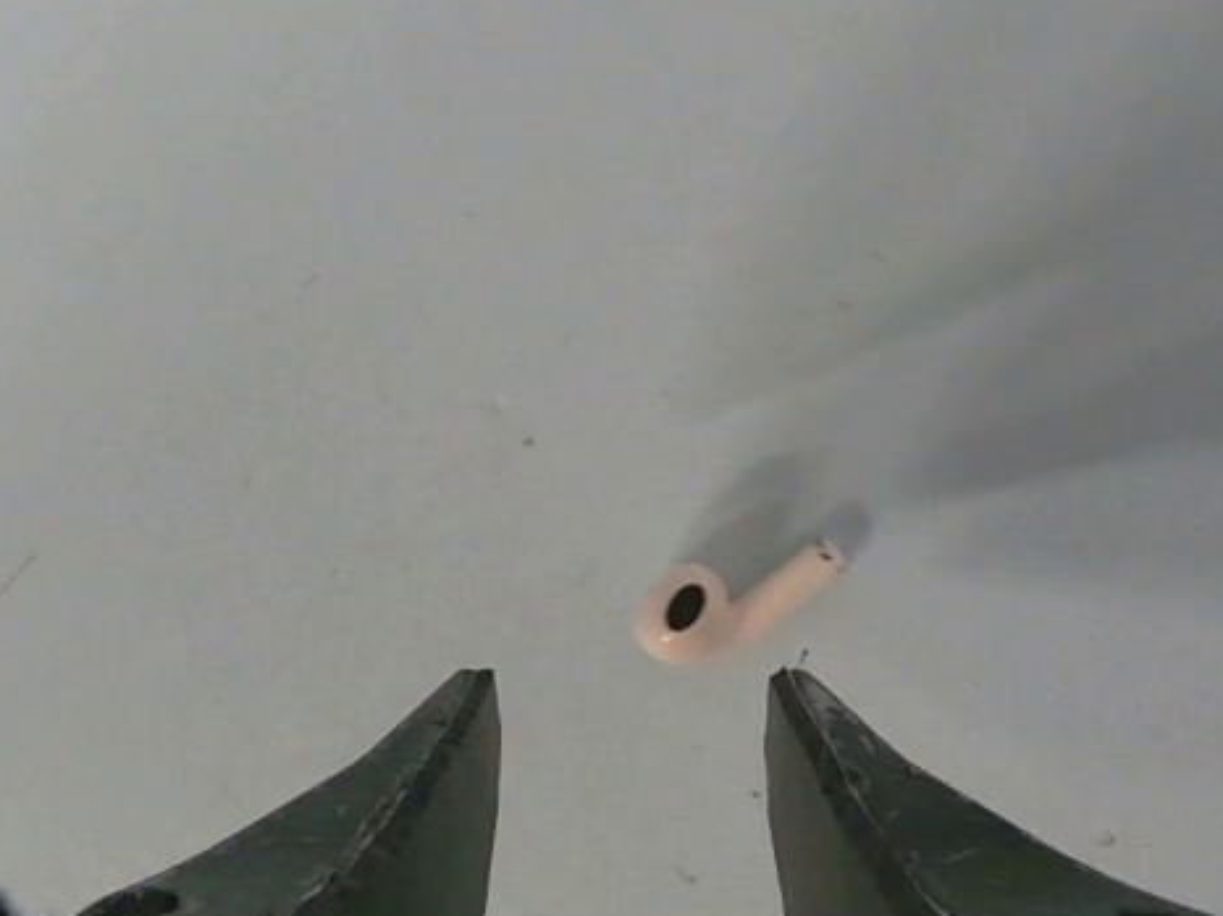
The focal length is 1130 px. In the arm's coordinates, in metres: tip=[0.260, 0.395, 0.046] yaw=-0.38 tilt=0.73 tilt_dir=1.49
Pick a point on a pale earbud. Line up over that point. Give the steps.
Pale earbud: at (725, 604)
Spot straight below the gripper: (679, 637)
Offset right in the picture ≈ 0.008 m
Offset up in the picture ≈ 0.005 m
Picture right, in the arm's axes = (cos(yaw), sin(yaw)) = (cos(-0.38), sin(-0.38)) = (0.929, -0.371)
Picture up, in the arm's axes = (-sin(yaw), cos(yaw)) = (0.371, 0.929)
Move = offset right × picture right + offset up × picture up = 0.008 × (0.929, -0.371) + 0.005 × (0.371, 0.929) = (0.009, 0.002) m
New position = tip + move = (0.260, 0.395) + (0.009, 0.002) = (0.269, 0.397) m
Distance to move = √(0.009² + 0.002²) = 0.009 m
Lined up before the move (within 0.02 m)? 0.009 < 0.02, so yes
